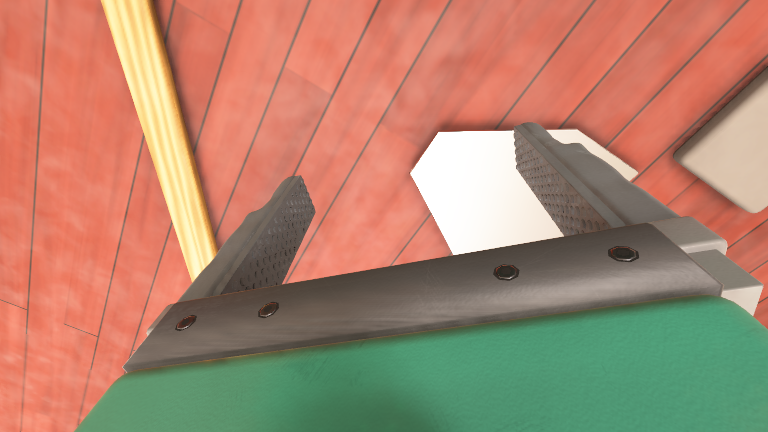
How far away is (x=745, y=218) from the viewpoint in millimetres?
437

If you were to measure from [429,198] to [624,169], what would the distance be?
22.7 cm

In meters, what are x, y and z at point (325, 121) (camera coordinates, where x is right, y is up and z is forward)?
(-0.069, 0.111, 0.407)

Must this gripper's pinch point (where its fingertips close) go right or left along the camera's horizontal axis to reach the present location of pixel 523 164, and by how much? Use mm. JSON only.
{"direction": "right", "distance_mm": 53}

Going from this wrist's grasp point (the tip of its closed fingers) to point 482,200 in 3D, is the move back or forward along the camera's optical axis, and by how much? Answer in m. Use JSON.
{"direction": "forward", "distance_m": 0.246}

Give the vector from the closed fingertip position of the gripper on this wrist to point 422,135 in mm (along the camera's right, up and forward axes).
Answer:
(33, 72, 225)

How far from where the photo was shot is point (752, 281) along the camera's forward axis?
0.064 m

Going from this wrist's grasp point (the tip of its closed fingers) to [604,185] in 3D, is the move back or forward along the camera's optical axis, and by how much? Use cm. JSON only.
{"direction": "back", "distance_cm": 8.1}

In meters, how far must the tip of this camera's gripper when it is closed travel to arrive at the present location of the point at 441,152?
0.228

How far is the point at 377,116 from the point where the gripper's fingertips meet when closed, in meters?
0.236

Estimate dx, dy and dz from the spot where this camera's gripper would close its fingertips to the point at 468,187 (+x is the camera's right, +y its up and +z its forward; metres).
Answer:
(0.091, 0.012, 0.238)

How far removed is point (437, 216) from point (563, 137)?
0.168m

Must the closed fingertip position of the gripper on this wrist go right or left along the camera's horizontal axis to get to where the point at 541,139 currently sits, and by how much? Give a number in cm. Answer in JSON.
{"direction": "right", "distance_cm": 5.4}

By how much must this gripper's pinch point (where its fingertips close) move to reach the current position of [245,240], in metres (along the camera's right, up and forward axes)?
(-0.065, -0.032, -0.051)

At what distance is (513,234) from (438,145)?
161mm

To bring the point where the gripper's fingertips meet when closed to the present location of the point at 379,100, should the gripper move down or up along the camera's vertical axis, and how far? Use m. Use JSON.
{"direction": "up", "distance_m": 0.107}

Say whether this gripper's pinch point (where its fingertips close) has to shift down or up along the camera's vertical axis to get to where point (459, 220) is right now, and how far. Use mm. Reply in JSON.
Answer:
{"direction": "down", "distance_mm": 29}

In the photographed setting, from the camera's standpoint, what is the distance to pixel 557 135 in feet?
1.266

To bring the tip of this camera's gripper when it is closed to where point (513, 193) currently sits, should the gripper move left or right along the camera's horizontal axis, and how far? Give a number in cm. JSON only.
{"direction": "right", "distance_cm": 14.6}

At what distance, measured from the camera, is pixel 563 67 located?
364mm
